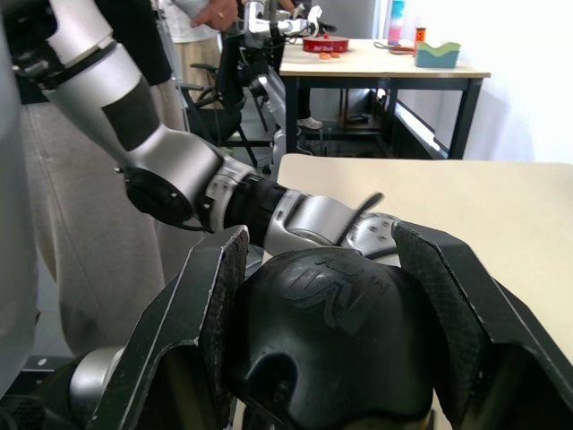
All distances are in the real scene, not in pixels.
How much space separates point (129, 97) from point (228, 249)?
0.732 feet

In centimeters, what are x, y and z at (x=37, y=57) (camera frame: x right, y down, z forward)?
(-16.0, -9.9, 22.2)

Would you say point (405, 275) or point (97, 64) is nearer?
point (405, 275)

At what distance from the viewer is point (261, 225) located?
26.8 cm

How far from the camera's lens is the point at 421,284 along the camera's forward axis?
0.078m

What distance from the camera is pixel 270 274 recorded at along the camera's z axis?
8.0cm

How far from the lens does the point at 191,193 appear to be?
27.1 centimetres

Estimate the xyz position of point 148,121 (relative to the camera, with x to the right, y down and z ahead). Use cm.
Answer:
(-10.8, -7.2, 27.4)

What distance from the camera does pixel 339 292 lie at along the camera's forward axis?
0.070 metres

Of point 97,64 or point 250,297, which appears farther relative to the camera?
point 97,64

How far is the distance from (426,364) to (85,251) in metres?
0.566

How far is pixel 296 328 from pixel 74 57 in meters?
0.250

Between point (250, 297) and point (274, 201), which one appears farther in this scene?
point (274, 201)

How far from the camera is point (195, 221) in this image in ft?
0.957

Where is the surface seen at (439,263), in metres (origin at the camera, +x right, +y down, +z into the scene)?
(0.031, 0.010, 0.070)

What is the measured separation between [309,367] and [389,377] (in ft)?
0.045

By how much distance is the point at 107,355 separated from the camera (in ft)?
1.127

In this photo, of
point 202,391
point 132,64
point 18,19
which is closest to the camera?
point 202,391

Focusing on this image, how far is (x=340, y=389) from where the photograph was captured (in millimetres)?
58

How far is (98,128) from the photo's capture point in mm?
254

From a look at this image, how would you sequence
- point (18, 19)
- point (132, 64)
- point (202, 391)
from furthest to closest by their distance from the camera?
point (132, 64) > point (18, 19) > point (202, 391)

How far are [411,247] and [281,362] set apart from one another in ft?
0.136
